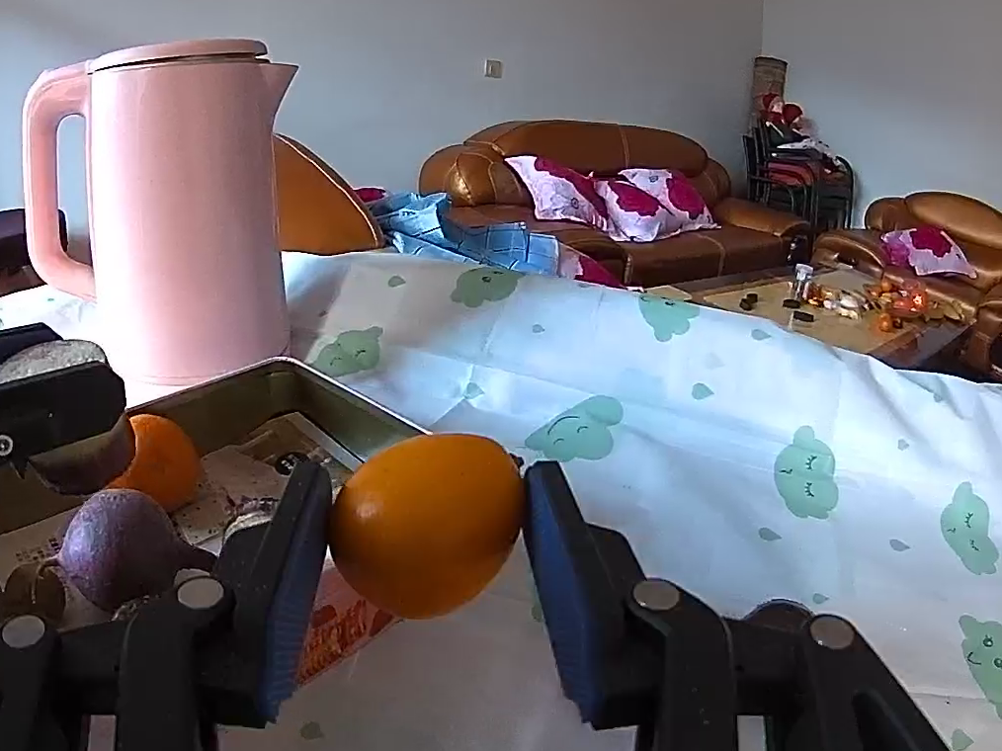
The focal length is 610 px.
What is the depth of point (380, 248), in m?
1.32
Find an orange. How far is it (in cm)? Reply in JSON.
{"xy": [423, 526], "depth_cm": 10.5}
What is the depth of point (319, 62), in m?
2.44
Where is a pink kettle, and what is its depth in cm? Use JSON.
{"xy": [181, 276], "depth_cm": 35.3}
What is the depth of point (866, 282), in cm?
182.8
